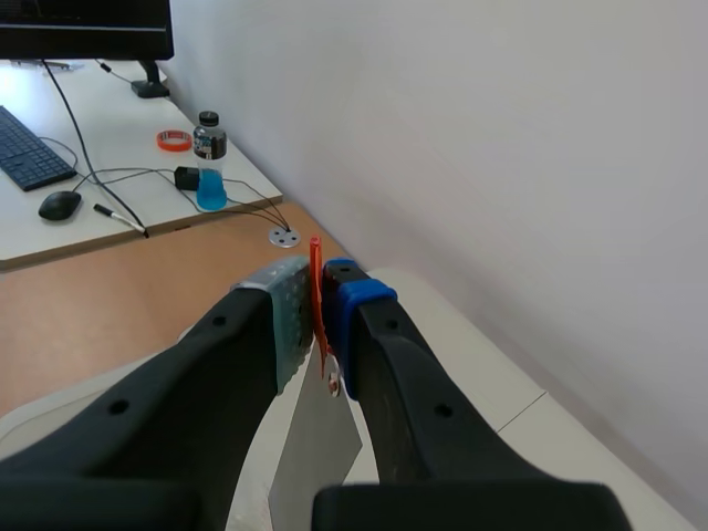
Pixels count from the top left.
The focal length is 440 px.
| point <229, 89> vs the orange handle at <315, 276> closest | orange handle at <315, 276> |
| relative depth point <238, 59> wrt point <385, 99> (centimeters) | 34.2 |
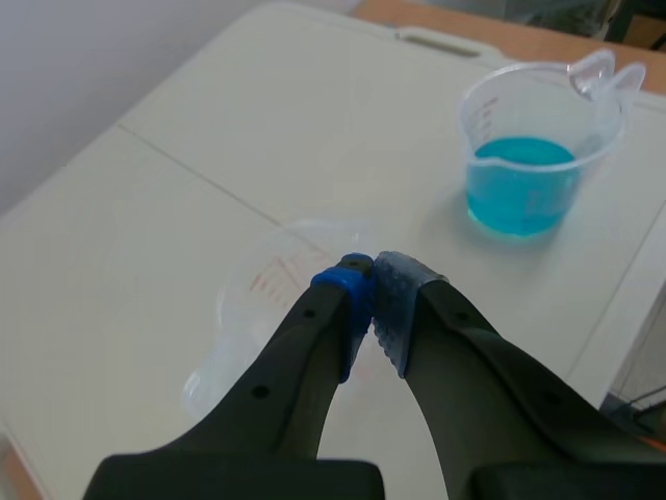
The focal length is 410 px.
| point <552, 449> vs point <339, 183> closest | point <552, 449> |
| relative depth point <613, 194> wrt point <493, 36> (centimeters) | -45.9 |
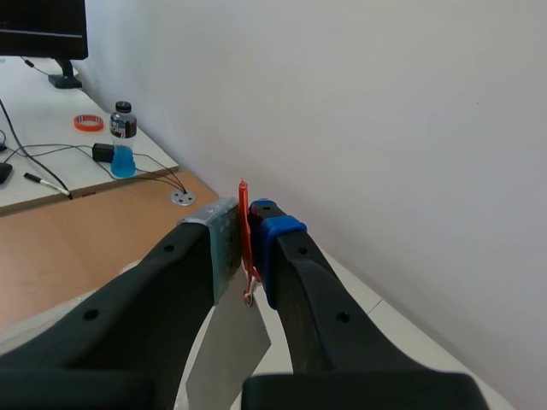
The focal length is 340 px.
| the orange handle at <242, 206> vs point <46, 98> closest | orange handle at <242, 206> |
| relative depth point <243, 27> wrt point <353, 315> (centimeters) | 72.3 |
